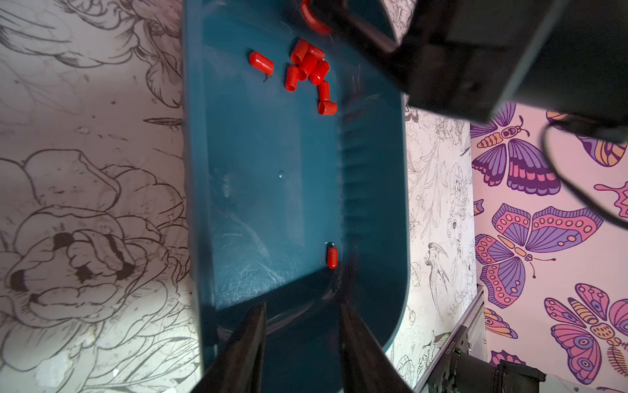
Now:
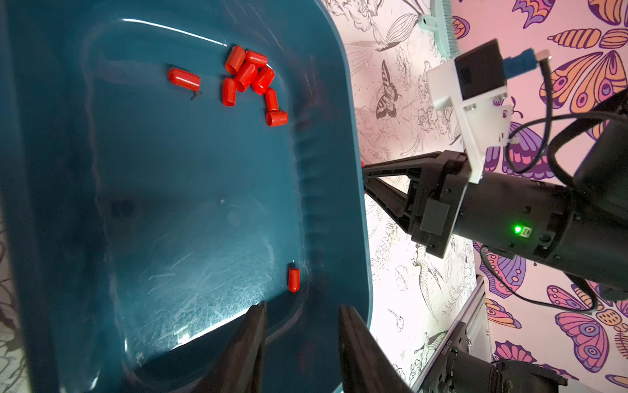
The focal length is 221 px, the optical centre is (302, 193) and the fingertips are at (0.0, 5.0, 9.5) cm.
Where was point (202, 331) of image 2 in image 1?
[260, 291]
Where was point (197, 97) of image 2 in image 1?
[267, 81]
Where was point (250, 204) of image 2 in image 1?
[299, 182]
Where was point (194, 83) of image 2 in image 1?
[269, 67]
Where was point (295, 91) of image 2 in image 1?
[344, 85]
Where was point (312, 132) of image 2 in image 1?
[357, 123]
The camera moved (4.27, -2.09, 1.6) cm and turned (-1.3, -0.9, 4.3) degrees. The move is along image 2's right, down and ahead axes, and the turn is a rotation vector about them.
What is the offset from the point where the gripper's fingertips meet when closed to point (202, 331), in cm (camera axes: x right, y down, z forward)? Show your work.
In image 1: (260, 291)
Lens distortion: small
Without the rotation = (260, 291) rotated by (1.3, 0.9, -4.3) degrees = (271, 288)
Disparity in x = 271 - 202 = 69 px
Pixels from centre = 271 - 302 = -31 px
Depth = (focal length × move right - pixels from centre × move ahead) / disparity = (221 × 4.27 - (-31) × 1.6) / 69 = (943.67 - (-49.6)) / 69 = 993.27 / 69 = 14.4 cm
Right of the camera ≈ -6.5 cm
Down from the camera ≈ 8.4 cm
Offset = (right, down, depth) - fingertips = (-6.5, 8.4, 14.4) - (0.0, 5.0, 9.5) = (-6.5, 3.4, 4.9) cm
Is that point where the fingertips would close? no
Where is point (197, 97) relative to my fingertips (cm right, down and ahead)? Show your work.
In image 1: (267, 81)
Lens distortion: small
Without the rotation = (267, 81) rotated by (1.3, 0.9, -4.3) degrees = (262, 78)
Disparity in x = 262 - 197 = 65 px
Pixels from centre = 262 - 302 = -40 px
Depth = (focal length × move right - pixels from centre × move ahead) / disparity = (221 × 4.27 - (-40) × 1.6) / 65 = (943.67 - (-64)) / 65 = 1007.67 / 65 = 15.5 cm
Right of the camera ≈ -7.4 cm
Down from the camera ≈ -6.3 cm
Offset = (right, down, depth) - fingertips = (-7.4, -6.3, 15.5) - (0.0, 5.0, 9.5) = (-7.4, -11.3, 6.0) cm
Is that point where the fingertips would close? no
